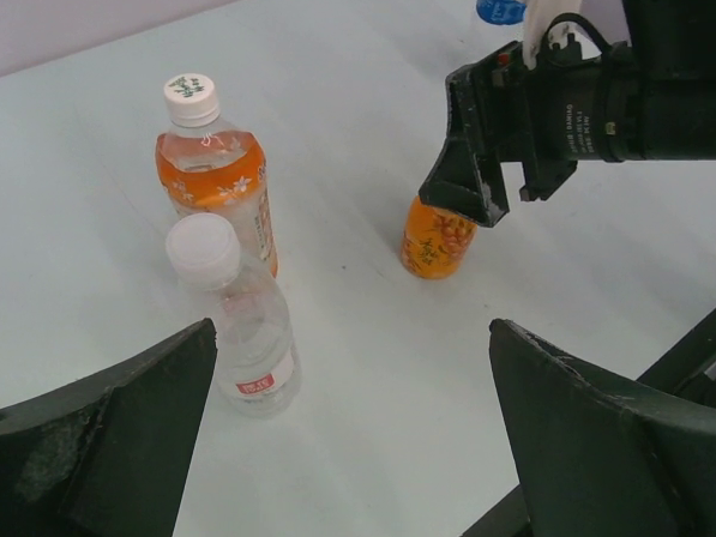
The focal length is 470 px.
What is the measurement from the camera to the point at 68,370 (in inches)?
15.65

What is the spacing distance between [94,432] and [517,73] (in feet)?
0.886

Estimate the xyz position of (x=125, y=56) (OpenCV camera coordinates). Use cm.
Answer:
(-30.1, -27.3, 60.3)

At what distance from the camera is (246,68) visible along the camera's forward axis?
606 millimetres

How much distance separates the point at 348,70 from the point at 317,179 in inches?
7.55

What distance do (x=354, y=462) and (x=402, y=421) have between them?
0.173 feet

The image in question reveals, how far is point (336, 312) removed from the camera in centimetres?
44.3

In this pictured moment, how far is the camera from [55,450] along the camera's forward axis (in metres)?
0.071

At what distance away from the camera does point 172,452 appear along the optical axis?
0.114 metres

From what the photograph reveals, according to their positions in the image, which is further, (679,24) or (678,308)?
(678,308)

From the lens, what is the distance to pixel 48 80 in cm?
57.1

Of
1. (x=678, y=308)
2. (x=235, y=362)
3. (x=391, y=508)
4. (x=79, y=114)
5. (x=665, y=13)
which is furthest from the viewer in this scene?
(x=79, y=114)

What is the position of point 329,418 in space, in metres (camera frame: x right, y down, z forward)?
(-0.024, 0.127, 0.394)

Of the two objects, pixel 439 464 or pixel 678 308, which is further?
pixel 678 308

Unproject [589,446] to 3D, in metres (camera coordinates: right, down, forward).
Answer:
(0.043, 0.033, 0.086)

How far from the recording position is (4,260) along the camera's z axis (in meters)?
0.445

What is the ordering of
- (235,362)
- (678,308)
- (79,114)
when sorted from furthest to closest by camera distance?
(79,114), (678,308), (235,362)

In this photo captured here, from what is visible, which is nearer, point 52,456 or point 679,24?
point 52,456

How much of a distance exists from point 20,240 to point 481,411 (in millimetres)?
470

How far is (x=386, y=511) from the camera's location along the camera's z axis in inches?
14.25

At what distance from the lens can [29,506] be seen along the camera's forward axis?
0.065 meters

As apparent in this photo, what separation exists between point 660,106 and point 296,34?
53.6cm

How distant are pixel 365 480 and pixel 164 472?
0.963ft
